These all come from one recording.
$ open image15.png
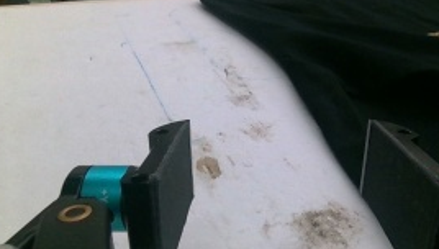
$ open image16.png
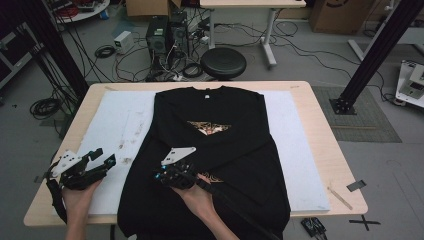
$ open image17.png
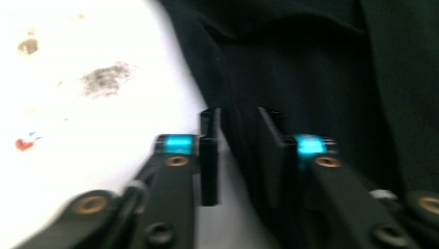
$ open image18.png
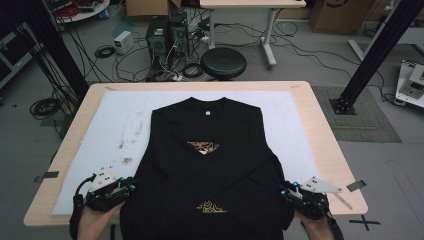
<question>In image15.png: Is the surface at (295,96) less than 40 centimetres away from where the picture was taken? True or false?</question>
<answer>True</answer>
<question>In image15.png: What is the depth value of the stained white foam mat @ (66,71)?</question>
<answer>26.6 centimetres</answer>
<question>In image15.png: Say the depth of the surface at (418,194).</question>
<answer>7.7 centimetres</answer>
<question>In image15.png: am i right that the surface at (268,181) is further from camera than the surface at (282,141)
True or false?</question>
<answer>False</answer>
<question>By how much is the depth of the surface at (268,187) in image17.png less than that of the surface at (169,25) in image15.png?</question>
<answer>26.1 centimetres</answer>
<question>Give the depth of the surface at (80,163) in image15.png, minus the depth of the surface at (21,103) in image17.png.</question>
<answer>6.3 centimetres</answer>
